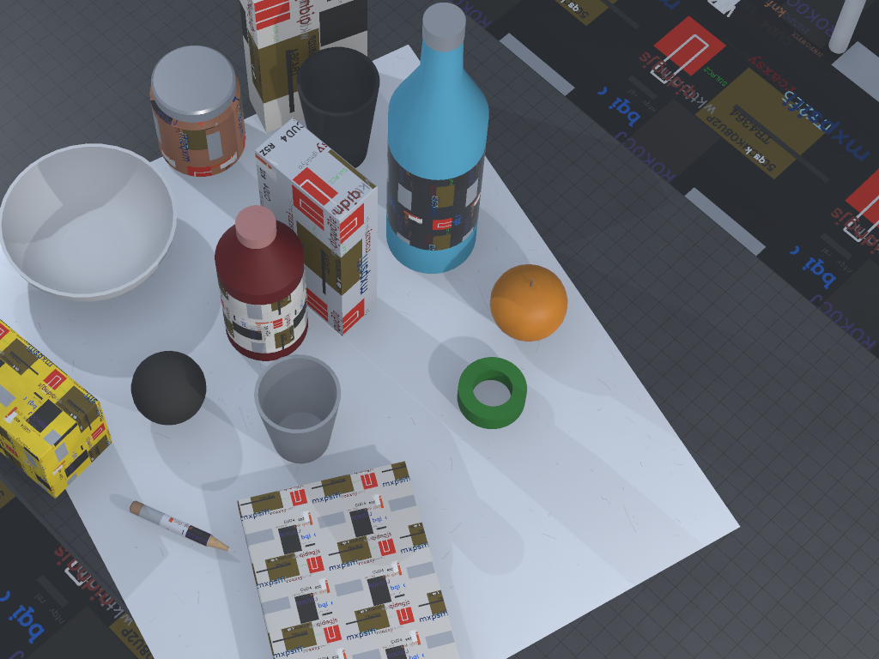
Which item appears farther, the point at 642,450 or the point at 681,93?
the point at 681,93

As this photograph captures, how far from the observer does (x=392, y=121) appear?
1352 mm

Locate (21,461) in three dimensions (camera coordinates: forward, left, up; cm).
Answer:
(139.0, 32.1, -10.1)

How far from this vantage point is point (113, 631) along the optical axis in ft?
7.536

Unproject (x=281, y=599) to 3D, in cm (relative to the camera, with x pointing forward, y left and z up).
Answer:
(136.1, 11.9, -20.3)

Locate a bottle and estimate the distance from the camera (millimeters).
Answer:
(436,151), 1343 millimeters

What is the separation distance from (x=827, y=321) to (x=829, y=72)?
1.303 meters

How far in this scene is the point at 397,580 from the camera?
4.496 feet

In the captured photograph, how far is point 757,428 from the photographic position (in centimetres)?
145.8

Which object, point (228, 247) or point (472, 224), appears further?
point (472, 224)

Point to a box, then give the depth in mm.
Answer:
[324,220], 1334 mm

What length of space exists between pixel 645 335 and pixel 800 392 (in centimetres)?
13.3

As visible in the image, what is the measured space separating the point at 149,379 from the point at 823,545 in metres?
0.540

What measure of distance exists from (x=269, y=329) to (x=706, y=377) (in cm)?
35.9

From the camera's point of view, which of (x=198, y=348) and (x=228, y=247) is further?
(x=198, y=348)

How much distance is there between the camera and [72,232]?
4.961 feet

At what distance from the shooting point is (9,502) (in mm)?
2370

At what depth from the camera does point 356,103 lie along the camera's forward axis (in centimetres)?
153.5

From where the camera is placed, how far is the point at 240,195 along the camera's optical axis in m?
1.538
